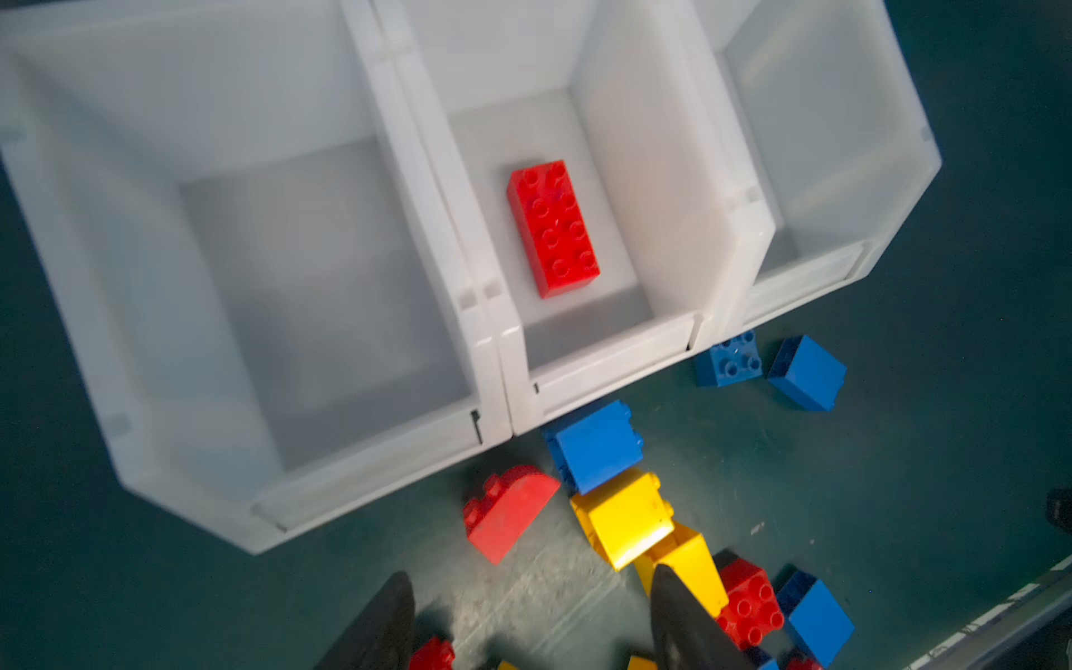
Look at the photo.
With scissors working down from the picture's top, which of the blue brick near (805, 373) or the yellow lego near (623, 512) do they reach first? The blue brick.
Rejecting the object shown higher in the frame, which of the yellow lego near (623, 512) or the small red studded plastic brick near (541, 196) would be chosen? The yellow lego.
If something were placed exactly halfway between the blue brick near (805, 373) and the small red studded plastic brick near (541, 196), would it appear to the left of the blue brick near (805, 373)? Yes.
